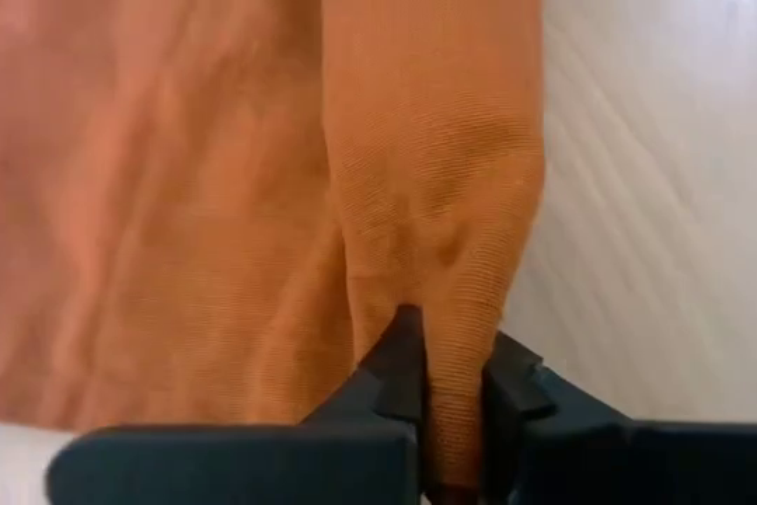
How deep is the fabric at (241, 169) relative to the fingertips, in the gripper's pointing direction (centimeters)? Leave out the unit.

3.4

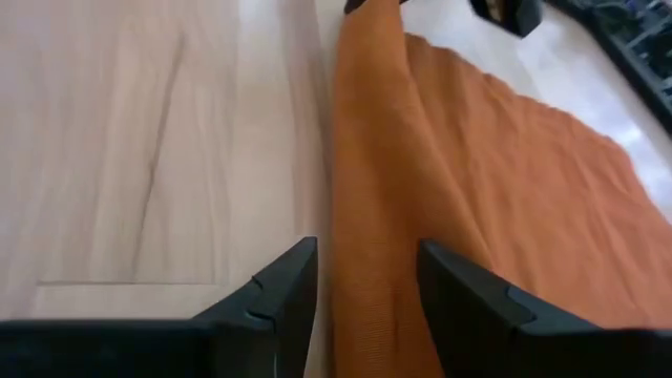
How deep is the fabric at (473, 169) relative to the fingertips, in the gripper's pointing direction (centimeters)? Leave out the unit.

9.2

